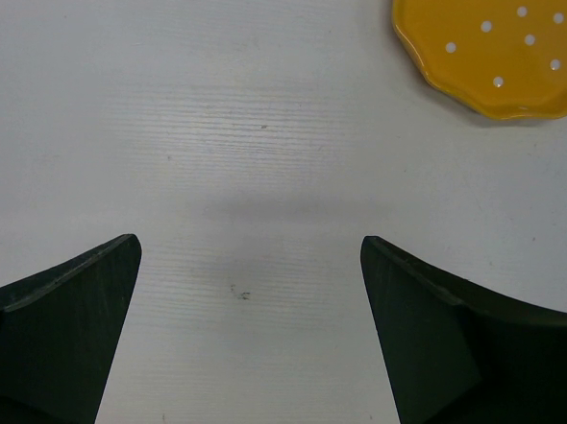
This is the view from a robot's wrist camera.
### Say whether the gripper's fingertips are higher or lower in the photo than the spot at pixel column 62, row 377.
Higher

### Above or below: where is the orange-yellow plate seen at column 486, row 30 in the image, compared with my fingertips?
Above

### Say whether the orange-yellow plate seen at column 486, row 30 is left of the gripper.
No

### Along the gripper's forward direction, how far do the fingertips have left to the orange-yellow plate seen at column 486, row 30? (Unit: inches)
7.4

